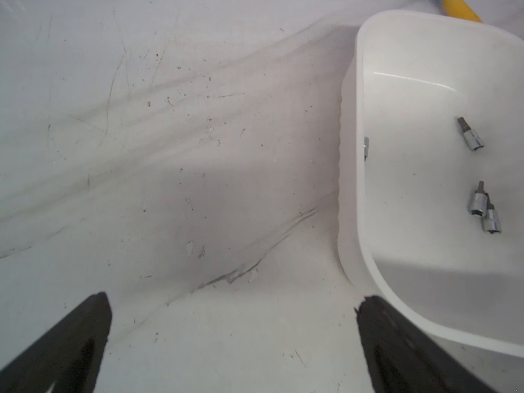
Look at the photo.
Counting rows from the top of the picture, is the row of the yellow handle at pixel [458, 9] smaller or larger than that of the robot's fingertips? The row number is smaller for the yellow handle at pixel [458, 9].
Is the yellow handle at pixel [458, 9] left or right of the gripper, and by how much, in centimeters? 26.6 cm to the right or so.
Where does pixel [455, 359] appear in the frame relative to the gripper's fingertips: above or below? Pixel [455, 359] appears below the gripper's fingertips in the frame.
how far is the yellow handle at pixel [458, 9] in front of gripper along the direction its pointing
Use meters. It's 0.294 m.
